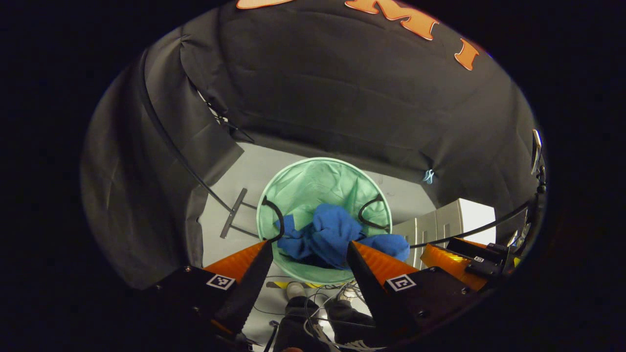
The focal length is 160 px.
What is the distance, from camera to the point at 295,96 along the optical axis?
656 mm

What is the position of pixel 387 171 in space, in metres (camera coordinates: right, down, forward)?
(0.560, -0.062, 1.079)

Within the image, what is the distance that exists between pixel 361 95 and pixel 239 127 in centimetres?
75.1

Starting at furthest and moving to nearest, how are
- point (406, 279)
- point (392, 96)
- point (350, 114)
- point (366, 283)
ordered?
point (350, 114)
point (392, 96)
point (366, 283)
point (406, 279)

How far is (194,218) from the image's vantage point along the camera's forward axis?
67.7 cm

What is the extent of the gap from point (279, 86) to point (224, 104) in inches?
14.76

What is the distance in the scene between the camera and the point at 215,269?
3.16 inches

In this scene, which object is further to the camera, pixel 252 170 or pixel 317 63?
pixel 252 170

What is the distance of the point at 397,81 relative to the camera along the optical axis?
18.49 inches

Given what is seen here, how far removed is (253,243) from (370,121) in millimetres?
939

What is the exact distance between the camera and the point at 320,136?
2.911ft

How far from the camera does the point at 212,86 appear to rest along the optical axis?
1.808 feet

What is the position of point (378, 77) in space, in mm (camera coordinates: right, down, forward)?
(277, -480, 480)

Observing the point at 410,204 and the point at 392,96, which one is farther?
the point at 410,204

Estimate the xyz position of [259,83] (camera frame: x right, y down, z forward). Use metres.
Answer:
(-0.254, -0.522, 0.588)

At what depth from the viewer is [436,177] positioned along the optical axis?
3.188 ft

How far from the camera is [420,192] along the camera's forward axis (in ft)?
3.454

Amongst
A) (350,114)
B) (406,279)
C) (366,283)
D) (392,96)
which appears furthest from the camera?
(350,114)

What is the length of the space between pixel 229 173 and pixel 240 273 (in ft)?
3.170

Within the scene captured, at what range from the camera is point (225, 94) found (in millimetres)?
641

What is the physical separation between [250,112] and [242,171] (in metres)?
0.418

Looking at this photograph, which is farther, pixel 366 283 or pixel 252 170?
pixel 252 170

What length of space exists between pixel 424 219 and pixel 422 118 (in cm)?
58.1
